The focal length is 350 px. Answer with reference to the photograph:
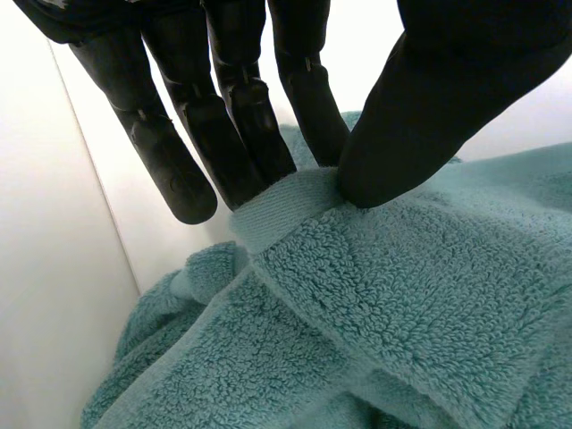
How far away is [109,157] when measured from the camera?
0.315m

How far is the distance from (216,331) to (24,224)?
0.209 m

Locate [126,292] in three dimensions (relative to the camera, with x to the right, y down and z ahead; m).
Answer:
(-0.126, 0.059, 0.274)

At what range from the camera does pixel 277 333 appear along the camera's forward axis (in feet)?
0.432

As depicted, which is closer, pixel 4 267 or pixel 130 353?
pixel 130 353

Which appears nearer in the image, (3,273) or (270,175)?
(270,175)

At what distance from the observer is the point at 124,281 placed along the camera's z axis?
0.279 meters

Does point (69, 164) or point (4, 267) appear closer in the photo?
point (4, 267)

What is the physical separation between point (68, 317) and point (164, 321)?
0.310ft

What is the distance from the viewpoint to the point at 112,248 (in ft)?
0.943

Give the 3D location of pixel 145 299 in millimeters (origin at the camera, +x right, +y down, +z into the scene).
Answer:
(-82, 48, 203)

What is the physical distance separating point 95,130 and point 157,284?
21.0 centimetres

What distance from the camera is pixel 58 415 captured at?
21.5cm

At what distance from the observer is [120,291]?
27.2 centimetres

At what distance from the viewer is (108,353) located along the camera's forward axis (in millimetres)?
245

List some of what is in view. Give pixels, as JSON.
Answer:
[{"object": "hem", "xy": [286, 200]}]

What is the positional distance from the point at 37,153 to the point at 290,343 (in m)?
0.282

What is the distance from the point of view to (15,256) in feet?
0.804
